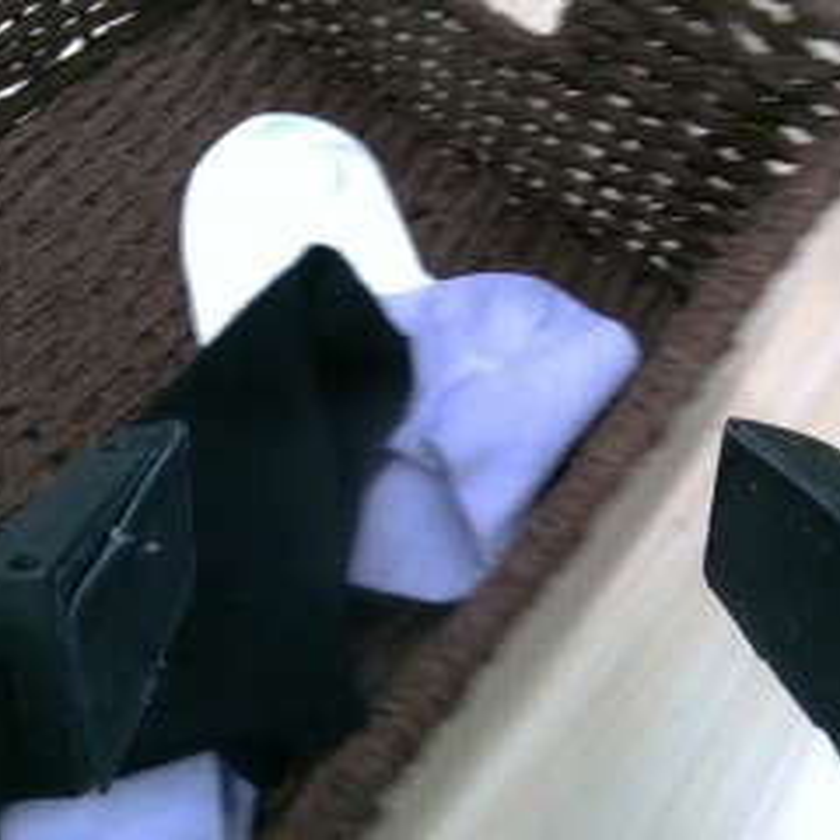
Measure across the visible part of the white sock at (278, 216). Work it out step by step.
True span ~ 7.8 cm
Endpoints: (180, 243), (387, 188)
Apparent span = sqrt((387 - 180)**2 + (243 - 188)**2) = 214 px
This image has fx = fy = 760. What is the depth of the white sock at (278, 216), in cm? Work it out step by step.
Depth = focal length * true span / apparent span = 760 * 7.8 / 214 = 27.7 cm
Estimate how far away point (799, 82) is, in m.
0.200
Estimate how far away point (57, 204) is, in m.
0.274
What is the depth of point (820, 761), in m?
0.234
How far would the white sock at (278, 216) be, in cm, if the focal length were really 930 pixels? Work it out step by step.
Depth = focal length * true span / apparent span = 930 * 7.8 / 214 = 33.9 cm
